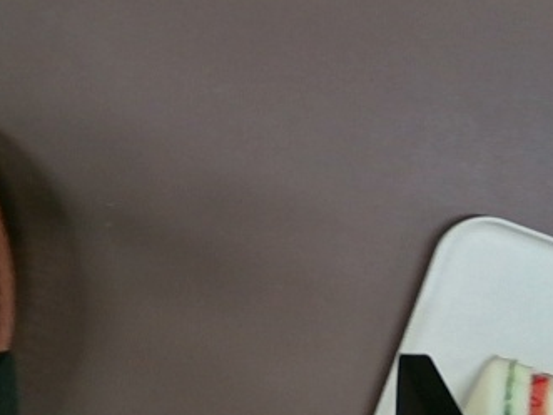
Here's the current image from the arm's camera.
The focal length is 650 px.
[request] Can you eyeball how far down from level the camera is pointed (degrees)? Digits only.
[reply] 84
